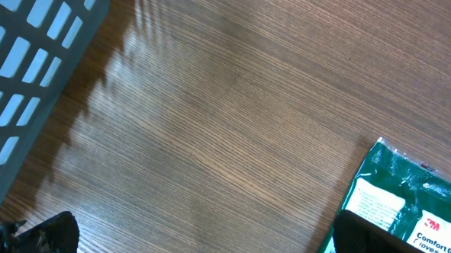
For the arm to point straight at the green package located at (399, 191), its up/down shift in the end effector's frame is 0.089 m down.
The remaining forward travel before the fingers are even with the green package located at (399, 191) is 0.132 m.
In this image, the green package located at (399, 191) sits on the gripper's right.
